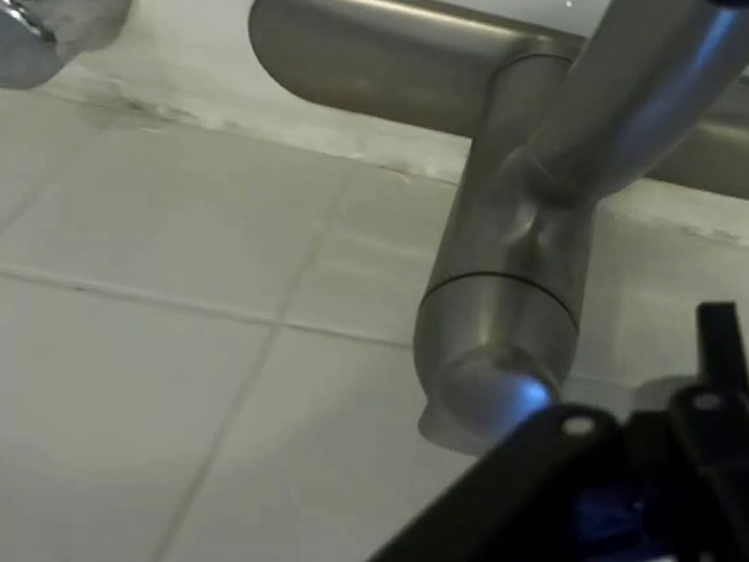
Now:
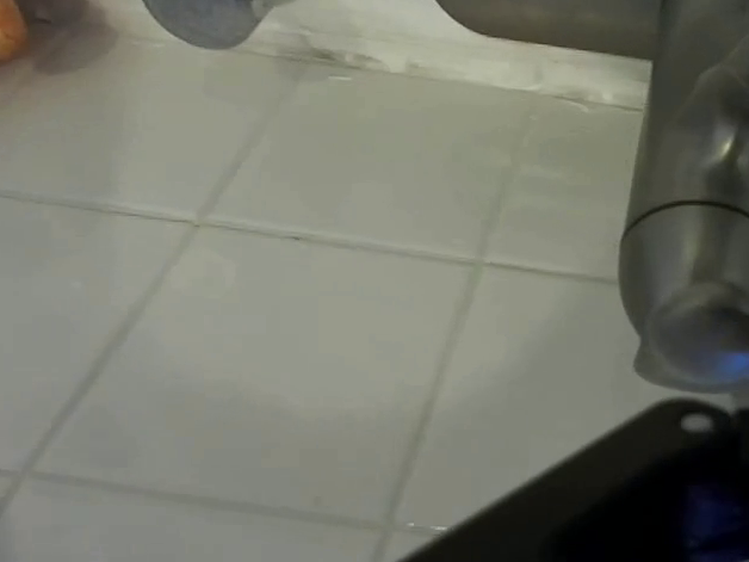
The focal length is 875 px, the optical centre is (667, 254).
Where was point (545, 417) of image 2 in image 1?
[332, 482]
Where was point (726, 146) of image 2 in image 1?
[528, 223]
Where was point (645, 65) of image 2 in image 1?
[466, 142]
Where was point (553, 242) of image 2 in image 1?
[361, 308]
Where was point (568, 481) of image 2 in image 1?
on the gripper
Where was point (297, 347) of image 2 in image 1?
[65, 403]
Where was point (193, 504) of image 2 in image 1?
out of view
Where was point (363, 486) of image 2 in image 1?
[122, 551]
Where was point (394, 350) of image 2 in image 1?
[175, 409]
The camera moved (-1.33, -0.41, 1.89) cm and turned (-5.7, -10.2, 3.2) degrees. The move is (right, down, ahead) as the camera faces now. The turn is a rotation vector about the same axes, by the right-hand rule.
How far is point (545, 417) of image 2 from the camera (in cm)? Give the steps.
Match in image 1: (332, 482)
Lens distortion: small
Without the rotation = (332, 482) rotated by (5.7, 10.2, -3.2) degrees = (516, 395)
Disparity in x = 516 − 545 = -29 px
Pixels from centre = 516 − 667 = -151 px
Depth = (focal length × move right − pixels from centre × move ahead) ÷ disparity = (875 × (-1.33) − (-151) × 1.89) ÷ (-29) = (-1163.75 − (-285.39)) ÷ (-29) = -878.36 ÷ (-29) = 30.3 cm
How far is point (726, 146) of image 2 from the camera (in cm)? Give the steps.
Match in image 1: (528, 223)
Lens distortion: small
Without the rotation = (528, 223) rotated by (5.7, 10.2, -3.2) degrees = (681, 139)
Disparity in x = 681 − 726 = -45 px
Pixels from centre = 681 − 667 = 14 px
Depth = (focal length × move right − pixels from centre × move ahead) ÷ disparity = (875 × (-1.33) − 14 × 1.89) ÷ (-45) = (-1163.75 − 26.46) ÷ (-45) = -1190.21 ÷ (-45) = 26.4 cm
